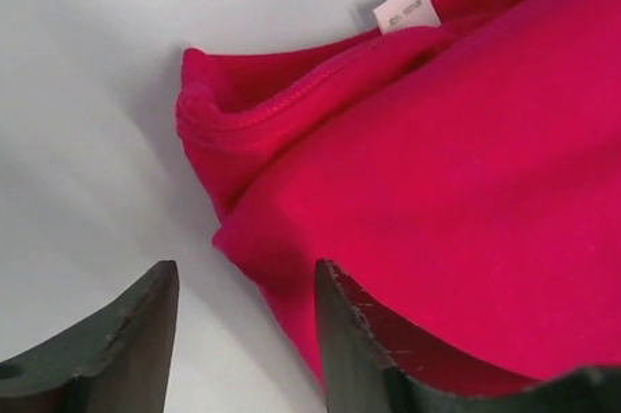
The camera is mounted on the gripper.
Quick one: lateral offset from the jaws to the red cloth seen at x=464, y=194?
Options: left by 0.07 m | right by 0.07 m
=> right by 0.07 m
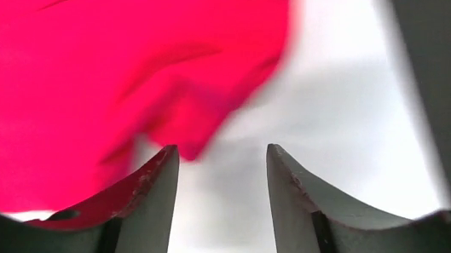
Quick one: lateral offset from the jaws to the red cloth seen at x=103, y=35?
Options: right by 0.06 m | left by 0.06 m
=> left by 0.06 m
